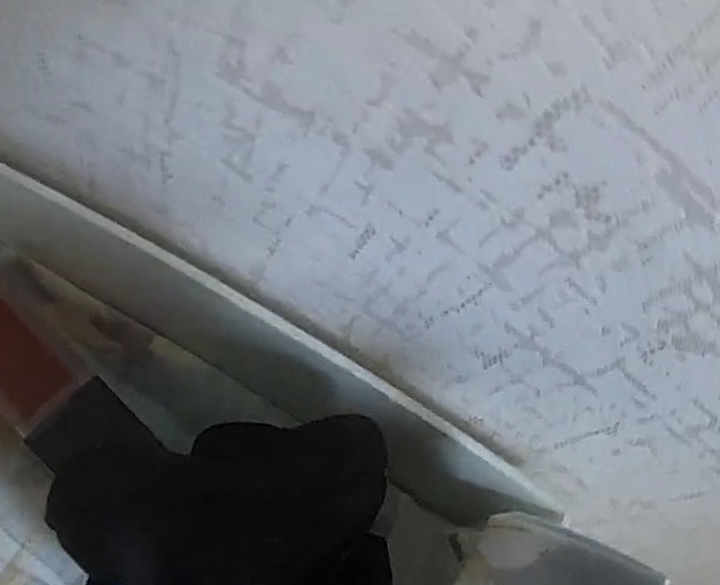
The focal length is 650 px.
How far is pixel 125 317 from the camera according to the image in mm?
136

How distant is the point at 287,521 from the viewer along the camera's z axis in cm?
9.7

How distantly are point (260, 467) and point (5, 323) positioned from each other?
6.0cm

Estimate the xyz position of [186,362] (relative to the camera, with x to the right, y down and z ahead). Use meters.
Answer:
(-0.038, 0.015, 0.137)

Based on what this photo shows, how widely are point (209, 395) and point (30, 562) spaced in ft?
0.17

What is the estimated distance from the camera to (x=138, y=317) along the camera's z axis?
13.6 cm

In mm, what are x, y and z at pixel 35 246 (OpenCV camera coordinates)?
(-71, -12, 131)

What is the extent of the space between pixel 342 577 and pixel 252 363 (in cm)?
5.0

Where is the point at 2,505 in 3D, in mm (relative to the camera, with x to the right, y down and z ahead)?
(-72, 43, 111)

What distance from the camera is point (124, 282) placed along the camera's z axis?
0.13 meters

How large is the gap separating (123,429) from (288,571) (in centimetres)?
4.4

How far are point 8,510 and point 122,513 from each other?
0.04m

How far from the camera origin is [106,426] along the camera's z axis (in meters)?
0.11

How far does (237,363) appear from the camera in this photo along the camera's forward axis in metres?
0.14

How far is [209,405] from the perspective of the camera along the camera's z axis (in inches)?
5.29

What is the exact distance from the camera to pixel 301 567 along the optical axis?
96 millimetres

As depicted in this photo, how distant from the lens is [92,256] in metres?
0.13
